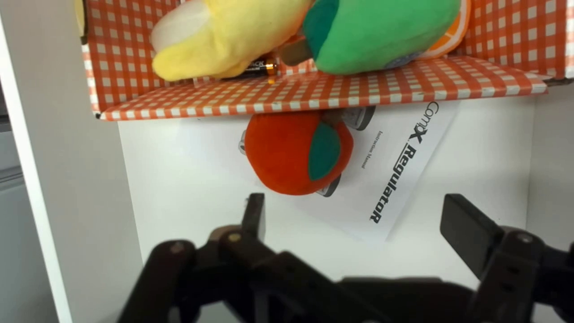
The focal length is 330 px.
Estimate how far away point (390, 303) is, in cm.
8.7
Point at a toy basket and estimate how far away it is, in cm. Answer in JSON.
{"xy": [331, 92], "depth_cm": 18.5}
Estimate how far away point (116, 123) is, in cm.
33.1
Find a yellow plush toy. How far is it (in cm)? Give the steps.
Pixel: (233, 31)
Edge pixels: (151, 42), (293, 35)
Size in pixels = sqrt((293 - 151)^2 + (42 - 35)^2) = 142 px
True size ≈ 10.0 cm
Depth = focal length * true size / size in pixels = 330 * 10.0 / 142 = 23.2 cm
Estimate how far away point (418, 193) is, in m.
0.28
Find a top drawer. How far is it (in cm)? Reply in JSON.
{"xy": [76, 156], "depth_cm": 28.5}
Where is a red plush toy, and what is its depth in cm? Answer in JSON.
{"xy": [287, 152], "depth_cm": 21.8}
